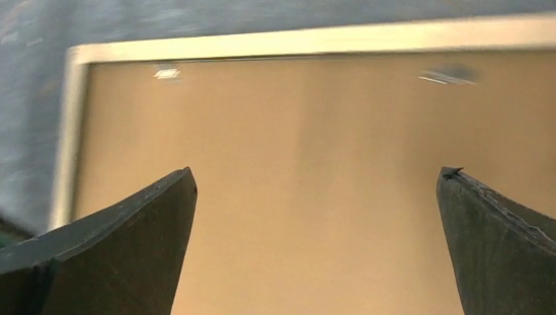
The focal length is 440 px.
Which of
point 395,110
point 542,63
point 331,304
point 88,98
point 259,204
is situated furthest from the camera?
point 88,98

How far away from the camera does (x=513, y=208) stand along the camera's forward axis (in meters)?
0.100

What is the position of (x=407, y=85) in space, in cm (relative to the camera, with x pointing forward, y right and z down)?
(23.8, 7.3, -4.0)

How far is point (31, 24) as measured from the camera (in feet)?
1.497

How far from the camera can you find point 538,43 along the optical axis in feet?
0.664

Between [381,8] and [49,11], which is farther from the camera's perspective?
[49,11]

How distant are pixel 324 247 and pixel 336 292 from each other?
0.026 meters

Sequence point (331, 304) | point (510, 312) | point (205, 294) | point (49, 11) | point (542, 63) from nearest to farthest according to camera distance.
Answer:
point (510, 312)
point (542, 63)
point (331, 304)
point (205, 294)
point (49, 11)

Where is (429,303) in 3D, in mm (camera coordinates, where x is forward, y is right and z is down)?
(230, 81, 77)

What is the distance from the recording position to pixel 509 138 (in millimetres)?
209

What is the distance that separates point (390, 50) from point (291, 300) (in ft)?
0.536

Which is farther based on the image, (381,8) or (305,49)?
(305,49)

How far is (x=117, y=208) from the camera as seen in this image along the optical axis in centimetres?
11.0

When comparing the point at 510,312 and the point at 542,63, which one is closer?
the point at 510,312

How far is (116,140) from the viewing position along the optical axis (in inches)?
14.26

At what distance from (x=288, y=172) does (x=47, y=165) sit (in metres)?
0.265

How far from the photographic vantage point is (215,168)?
31.4 cm

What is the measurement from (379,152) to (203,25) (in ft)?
0.555

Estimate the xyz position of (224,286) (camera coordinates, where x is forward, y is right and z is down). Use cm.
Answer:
(30.7, -3.5, 8.7)

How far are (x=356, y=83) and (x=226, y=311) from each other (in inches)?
6.89

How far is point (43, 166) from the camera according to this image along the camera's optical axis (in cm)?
43.2

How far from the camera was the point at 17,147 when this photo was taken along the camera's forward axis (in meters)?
0.458

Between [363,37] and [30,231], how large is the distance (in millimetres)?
321
